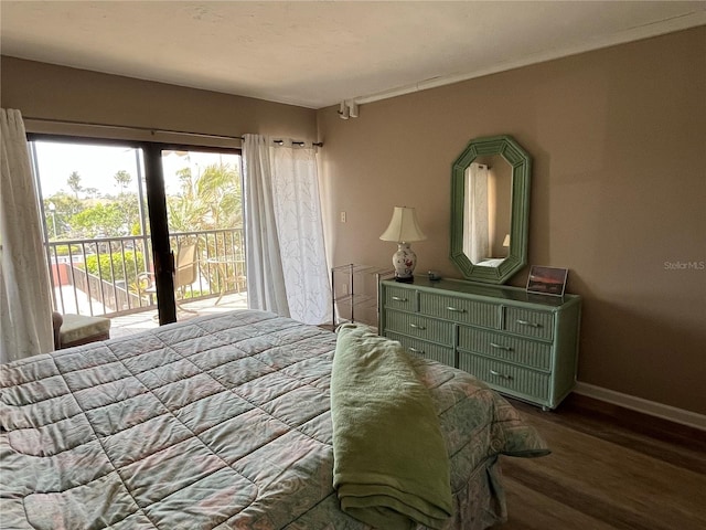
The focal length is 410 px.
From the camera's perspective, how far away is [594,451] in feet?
7.26

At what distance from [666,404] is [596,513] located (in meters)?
1.14

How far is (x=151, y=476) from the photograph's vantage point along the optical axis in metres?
1.08

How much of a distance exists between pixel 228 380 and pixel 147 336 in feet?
2.53

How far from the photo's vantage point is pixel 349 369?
150 cm

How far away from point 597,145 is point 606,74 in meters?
0.42

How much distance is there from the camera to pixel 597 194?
2.60 metres

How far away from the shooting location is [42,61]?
2666 millimetres

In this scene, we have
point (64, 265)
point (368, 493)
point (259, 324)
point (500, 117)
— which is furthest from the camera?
point (64, 265)

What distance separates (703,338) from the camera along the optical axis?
2.33 m

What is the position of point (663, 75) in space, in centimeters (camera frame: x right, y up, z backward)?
(176, 107, -230)

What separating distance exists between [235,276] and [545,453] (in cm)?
377

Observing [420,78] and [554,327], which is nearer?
[554,327]

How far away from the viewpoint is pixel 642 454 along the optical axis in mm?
2168

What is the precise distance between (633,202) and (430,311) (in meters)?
1.47

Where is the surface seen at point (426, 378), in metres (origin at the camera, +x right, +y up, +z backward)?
(0.29, -0.44, -1.59)

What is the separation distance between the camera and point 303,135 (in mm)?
4195

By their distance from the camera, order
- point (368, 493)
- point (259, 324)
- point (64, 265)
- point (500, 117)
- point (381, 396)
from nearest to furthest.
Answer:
point (368, 493)
point (381, 396)
point (259, 324)
point (500, 117)
point (64, 265)

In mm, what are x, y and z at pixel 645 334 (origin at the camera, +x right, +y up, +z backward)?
(1818, -428, -2521)

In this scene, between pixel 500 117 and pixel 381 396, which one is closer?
pixel 381 396

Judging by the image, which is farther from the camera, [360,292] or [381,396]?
[360,292]

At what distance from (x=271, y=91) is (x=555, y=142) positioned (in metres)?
2.37

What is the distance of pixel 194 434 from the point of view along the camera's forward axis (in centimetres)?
127
